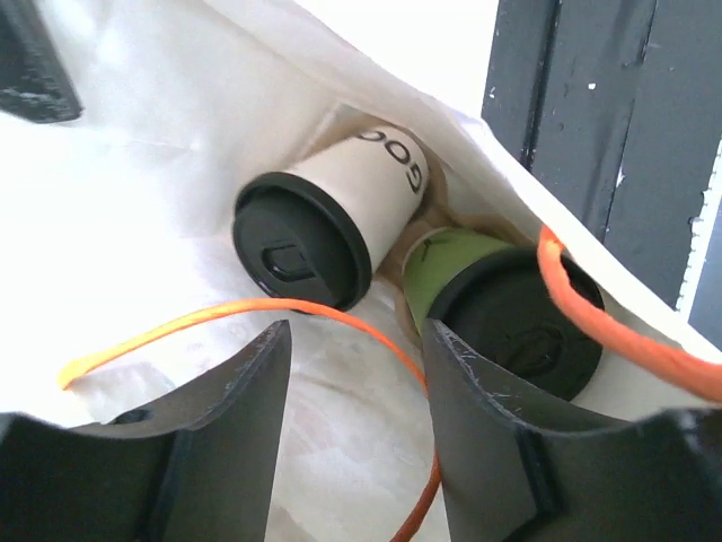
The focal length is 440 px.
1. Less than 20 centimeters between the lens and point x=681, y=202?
no
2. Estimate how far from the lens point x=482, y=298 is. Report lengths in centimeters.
21.5
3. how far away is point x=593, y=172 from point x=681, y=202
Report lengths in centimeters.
6.3
